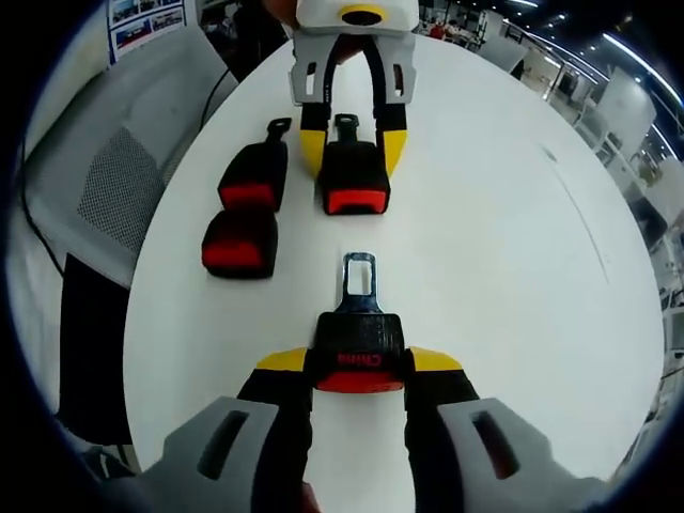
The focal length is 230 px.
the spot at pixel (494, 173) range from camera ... 9.6 inches
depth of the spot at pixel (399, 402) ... 4.8 inches
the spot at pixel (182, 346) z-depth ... 4.9 inches
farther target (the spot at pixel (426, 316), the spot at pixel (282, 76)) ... the spot at pixel (282, 76)
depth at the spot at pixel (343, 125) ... 9.0 inches
